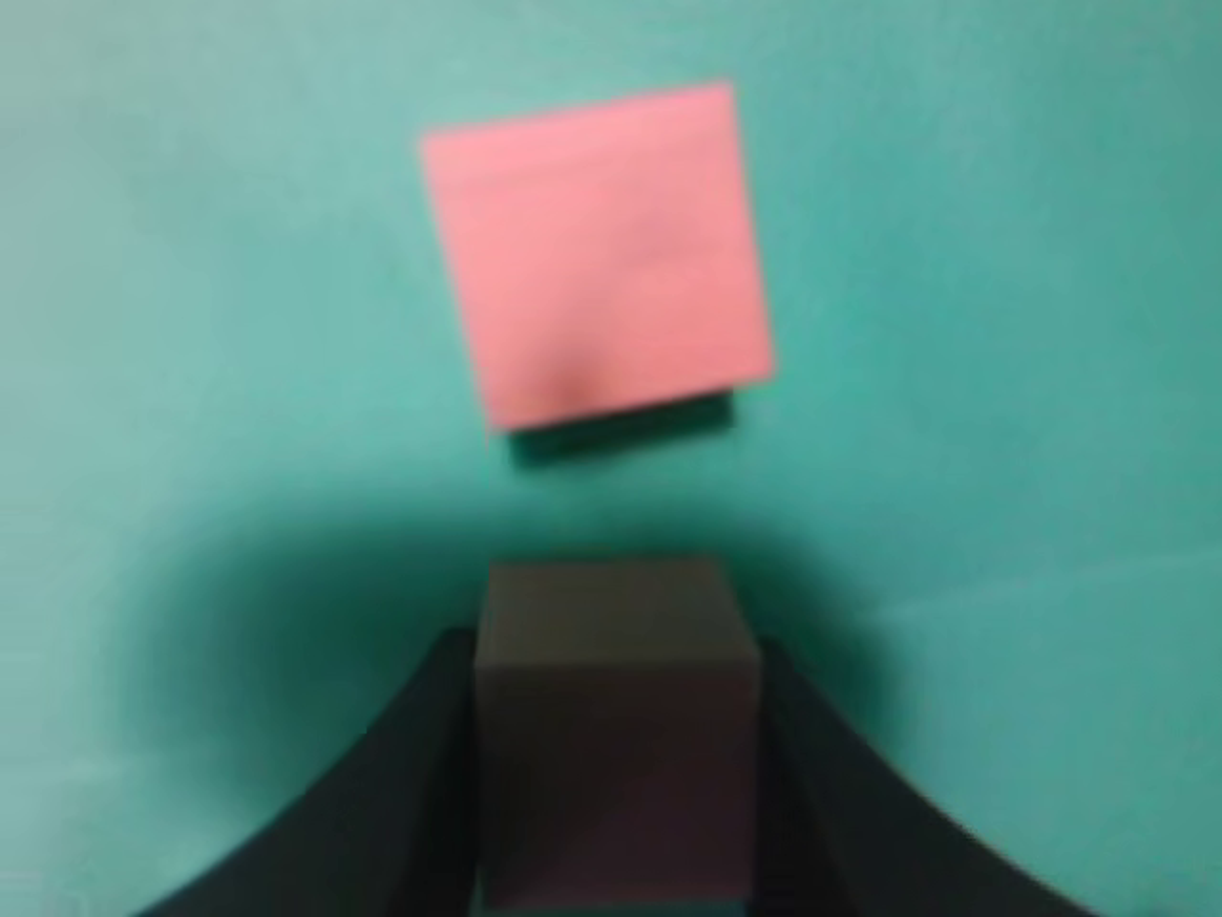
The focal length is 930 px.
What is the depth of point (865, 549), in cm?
13.4
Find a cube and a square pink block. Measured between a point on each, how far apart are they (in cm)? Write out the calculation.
Cube: pixel (617, 667), depth ≈ 10.0 cm
Square pink block: pixel (596, 224), depth ≈ 9.2 cm
Offset across the image ≈ 4.6 cm
Depth offset = 10.0 - 9.2 = 0.8 cm
Total distance = √(offset across the image² + depth offset²) = √(4.6² + 0.8²) = 4.7 cm
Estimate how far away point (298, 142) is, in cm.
11.2
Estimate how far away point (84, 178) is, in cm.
11.0
